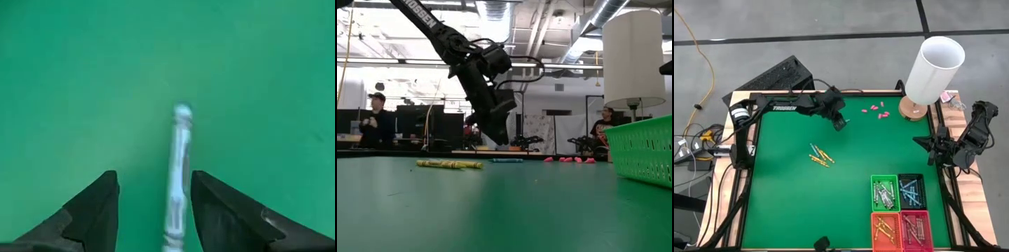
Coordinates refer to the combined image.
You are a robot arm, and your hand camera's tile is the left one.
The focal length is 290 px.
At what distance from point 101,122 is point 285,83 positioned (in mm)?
110

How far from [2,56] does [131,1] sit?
85 mm

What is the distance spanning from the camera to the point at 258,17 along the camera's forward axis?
7.39 inches

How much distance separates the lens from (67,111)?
158 mm

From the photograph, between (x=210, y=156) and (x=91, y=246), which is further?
(x=210, y=156)

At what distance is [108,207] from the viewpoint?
78 mm

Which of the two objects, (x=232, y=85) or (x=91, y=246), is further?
(x=232, y=85)

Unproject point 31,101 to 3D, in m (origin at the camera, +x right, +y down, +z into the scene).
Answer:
(-0.077, -0.014, 0.156)

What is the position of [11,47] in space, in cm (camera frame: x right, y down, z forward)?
(-9.2, -4.7, 16.1)

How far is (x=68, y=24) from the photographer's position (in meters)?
0.169

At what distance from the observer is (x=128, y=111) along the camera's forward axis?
16.3cm

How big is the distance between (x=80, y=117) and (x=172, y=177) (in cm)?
6.1

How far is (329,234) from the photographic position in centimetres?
16.4

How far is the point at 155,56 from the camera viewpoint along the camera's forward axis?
0.567ft

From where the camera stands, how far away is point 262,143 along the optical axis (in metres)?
0.170

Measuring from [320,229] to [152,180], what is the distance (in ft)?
0.307

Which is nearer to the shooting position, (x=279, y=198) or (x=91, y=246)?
(x=91, y=246)
